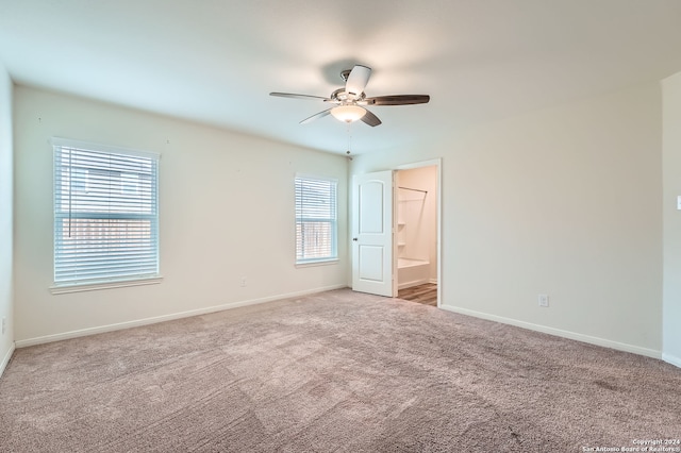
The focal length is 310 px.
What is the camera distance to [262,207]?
462 centimetres

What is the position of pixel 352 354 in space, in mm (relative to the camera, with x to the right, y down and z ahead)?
(108, 1135, 2750)

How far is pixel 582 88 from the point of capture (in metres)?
2.86

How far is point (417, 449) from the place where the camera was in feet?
5.19

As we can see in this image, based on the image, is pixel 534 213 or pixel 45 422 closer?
pixel 45 422

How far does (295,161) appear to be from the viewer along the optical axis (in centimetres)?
500

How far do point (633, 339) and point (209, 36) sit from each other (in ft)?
14.1

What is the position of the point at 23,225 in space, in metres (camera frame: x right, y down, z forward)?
(-2.96, 0.00, 2.91)

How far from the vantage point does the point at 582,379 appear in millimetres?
2309

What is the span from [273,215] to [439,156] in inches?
101

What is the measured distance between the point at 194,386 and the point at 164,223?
2197 millimetres

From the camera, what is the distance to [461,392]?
2.10 meters

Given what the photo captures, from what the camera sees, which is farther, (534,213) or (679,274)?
(534,213)

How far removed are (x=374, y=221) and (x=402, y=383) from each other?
3.18 metres

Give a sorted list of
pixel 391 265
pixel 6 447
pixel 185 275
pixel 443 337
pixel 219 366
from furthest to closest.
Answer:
pixel 391 265 → pixel 185 275 → pixel 443 337 → pixel 219 366 → pixel 6 447

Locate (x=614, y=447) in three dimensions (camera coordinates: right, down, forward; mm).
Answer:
(1408, 1134, 1596)

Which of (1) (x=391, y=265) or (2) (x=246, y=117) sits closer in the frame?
(2) (x=246, y=117)

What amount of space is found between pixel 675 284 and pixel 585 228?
772 mm

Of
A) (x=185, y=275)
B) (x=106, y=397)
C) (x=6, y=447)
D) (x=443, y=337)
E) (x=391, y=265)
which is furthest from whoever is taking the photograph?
(x=391, y=265)

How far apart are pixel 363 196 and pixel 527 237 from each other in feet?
8.45

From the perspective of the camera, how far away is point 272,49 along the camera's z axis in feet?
7.42

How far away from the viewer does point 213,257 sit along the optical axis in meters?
4.12

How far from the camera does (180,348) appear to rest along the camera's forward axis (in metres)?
2.89
